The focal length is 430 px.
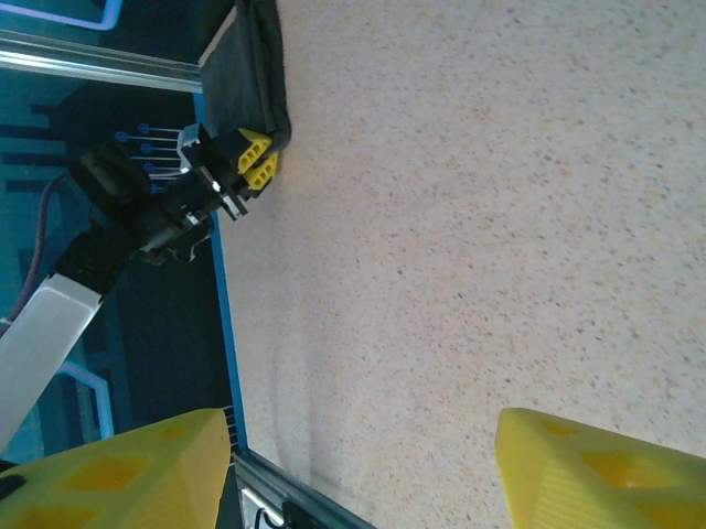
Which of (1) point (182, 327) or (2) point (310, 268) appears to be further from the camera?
(1) point (182, 327)

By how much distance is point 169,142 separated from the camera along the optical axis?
80.6cm

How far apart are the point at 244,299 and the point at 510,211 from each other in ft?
1.68

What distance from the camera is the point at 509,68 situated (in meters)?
0.29

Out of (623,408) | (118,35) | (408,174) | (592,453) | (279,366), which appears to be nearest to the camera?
(592,453)

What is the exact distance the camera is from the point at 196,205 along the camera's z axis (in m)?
0.49

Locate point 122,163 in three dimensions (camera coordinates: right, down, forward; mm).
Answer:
(-256, -116, 473)

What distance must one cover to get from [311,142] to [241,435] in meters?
0.58

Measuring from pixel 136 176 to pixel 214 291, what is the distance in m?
0.39

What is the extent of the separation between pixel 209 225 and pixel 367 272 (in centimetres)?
23.4

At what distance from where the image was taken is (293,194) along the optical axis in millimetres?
546

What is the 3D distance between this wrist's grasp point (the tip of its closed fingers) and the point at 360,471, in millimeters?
442

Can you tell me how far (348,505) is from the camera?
520 mm

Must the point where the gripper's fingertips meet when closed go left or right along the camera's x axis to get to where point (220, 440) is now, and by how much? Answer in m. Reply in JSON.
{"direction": "left", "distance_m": 0.029}

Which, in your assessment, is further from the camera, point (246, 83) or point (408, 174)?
point (246, 83)

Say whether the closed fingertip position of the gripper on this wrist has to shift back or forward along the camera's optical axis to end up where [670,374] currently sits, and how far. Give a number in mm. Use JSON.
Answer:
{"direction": "forward", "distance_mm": 143}

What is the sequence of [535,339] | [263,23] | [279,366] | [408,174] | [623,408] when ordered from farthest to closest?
[279,366], [263,23], [408,174], [535,339], [623,408]

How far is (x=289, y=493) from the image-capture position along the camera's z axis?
25.17 inches

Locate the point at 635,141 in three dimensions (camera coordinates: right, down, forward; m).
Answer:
(0.157, -0.071, 0.238)

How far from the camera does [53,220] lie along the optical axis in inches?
27.30

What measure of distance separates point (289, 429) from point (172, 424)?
23.00 inches

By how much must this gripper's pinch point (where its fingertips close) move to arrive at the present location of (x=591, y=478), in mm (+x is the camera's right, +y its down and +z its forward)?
(33, -5, -32)

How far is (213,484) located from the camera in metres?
0.09

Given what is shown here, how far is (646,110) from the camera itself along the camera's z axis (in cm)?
23.2

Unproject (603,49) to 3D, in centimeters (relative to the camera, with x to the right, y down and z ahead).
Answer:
(14.3, -12.7, 24.6)

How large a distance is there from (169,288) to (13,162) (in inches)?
12.02

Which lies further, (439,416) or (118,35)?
(118,35)
